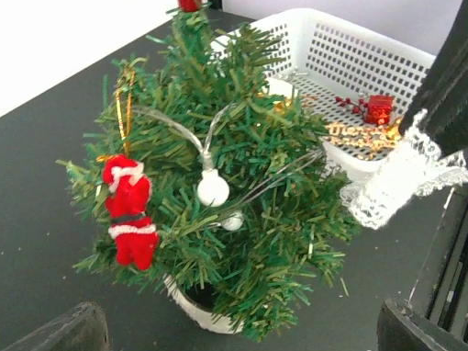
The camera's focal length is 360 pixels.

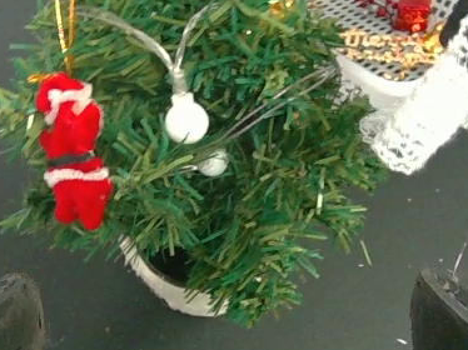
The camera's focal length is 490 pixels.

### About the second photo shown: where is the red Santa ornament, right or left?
Left.

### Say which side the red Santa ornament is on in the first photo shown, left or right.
Left.

